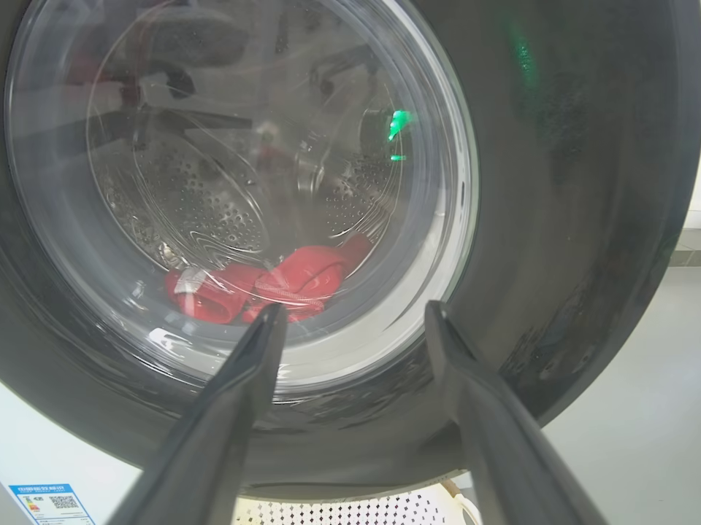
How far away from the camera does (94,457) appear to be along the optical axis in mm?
374

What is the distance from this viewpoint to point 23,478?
0.379 metres

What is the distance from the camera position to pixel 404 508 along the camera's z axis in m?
0.447

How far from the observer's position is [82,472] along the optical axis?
0.383 metres

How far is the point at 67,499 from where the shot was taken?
1.324ft

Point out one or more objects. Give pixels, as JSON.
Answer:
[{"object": "red clothes", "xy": [267, 284]}, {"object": "door", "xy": [355, 308]}]
